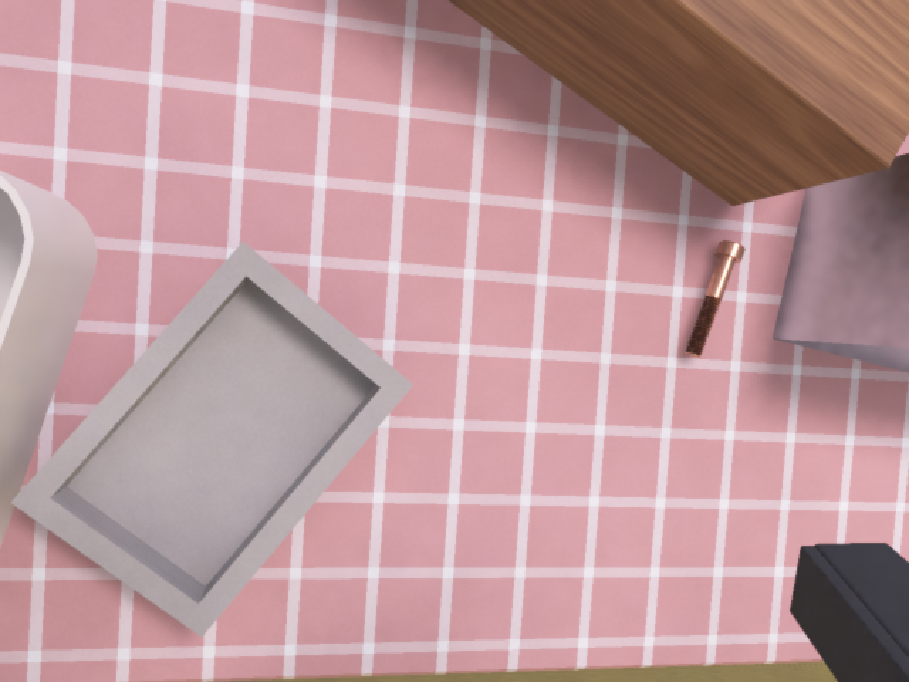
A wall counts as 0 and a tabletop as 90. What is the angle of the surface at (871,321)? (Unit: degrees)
0
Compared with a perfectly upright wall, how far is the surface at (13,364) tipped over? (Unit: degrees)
0
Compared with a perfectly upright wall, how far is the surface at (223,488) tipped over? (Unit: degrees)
90
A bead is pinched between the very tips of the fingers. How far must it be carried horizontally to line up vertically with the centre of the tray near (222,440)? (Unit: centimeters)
3
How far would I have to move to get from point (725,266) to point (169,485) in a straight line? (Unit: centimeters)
20
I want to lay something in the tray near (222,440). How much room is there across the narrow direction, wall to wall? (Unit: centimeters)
5
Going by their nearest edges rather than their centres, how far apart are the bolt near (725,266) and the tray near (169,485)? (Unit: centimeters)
10
